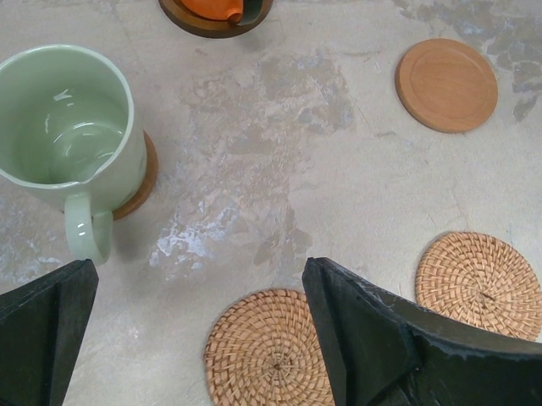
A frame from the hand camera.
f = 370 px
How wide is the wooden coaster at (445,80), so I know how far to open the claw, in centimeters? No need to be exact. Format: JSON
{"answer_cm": 9}
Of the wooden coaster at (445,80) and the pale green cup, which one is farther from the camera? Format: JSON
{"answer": "wooden coaster"}
